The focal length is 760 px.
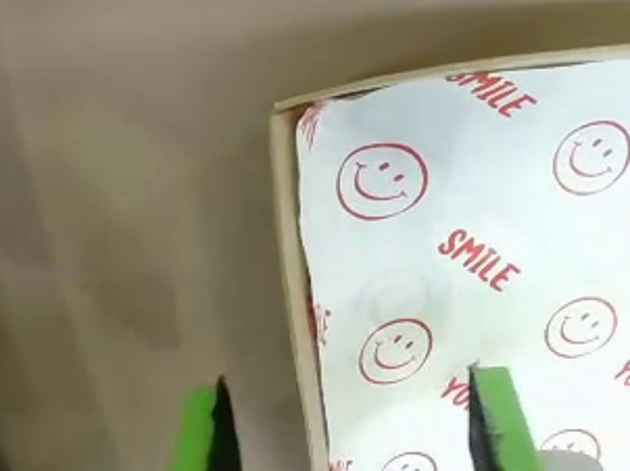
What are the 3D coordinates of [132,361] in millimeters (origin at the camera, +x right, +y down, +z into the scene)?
(-44, 31, 177)

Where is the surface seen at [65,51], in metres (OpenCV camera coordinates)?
(-0.050, -0.036, 0.142)

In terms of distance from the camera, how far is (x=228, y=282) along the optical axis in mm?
168

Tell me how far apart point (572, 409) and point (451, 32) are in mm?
106

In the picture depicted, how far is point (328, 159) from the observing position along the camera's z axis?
14.3cm

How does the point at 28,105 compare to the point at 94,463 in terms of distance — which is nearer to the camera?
the point at 28,105

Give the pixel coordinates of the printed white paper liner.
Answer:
(568, 267)

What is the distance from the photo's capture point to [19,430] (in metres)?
0.188

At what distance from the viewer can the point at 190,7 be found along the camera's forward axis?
13.9cm

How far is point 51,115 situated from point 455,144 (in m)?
0.082

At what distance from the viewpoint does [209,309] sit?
0.560 ft

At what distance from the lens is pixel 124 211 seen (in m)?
0.159

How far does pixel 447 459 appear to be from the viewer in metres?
0.194

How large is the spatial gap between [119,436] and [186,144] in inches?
3.28

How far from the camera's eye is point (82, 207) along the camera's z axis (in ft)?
0.518

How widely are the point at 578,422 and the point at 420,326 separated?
59 millimetres
